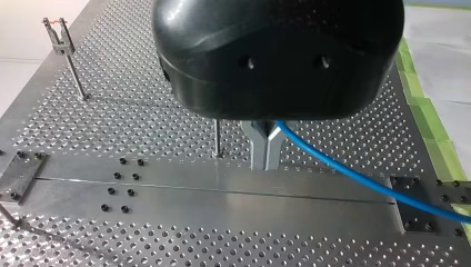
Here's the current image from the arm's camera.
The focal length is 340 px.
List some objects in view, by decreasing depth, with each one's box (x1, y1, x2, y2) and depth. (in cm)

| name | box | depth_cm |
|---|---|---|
| thin metal rod | [66, 55, 87, 100] | 66.6 |
| thin metal rod | [213, 119, 222, 157] | 58.5 |
| thin metal rod | [0, 204, 19, 226] | 46.2 |

